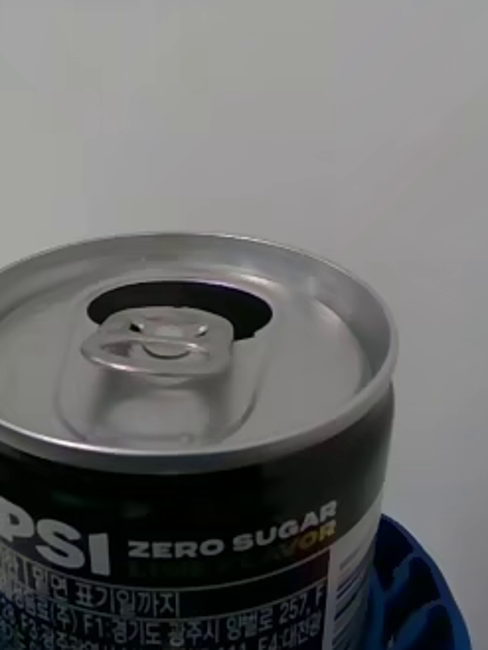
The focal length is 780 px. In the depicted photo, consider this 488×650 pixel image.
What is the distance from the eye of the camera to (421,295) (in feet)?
0.701

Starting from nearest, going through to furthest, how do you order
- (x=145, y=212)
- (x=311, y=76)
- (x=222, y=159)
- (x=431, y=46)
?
(x=431, y=46), (x=311, y=76), (x=222, y=159), (x=145, y=212)

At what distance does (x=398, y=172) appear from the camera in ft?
0.677

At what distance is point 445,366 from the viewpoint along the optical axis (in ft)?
0.709

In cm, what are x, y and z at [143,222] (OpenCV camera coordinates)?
(-3.9, -3.9, 29.3)

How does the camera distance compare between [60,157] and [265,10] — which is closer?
[265,10]

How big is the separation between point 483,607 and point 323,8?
0.174 metres

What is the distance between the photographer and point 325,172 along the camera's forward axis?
223 mm

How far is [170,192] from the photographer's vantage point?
27.6cm

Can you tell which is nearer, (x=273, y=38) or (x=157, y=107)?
(x=273, y=38)

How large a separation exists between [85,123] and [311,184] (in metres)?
0.116

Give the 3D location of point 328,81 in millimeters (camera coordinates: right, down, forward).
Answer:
(23, -67, 212)

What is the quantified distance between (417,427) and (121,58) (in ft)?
0.528

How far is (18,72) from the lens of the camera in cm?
32.4

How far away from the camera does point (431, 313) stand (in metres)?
0.213

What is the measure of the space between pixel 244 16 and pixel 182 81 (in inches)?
1.43

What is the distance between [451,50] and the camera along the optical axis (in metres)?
0.184

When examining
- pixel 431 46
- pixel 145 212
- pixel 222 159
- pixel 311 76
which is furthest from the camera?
pixel 145 212

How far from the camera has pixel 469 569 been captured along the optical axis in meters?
0.234

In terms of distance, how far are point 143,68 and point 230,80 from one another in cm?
4.4

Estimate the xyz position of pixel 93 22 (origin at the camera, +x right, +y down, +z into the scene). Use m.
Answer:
(-0.055, -0.112, 0.276)

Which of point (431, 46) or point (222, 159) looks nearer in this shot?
point (431, 46)
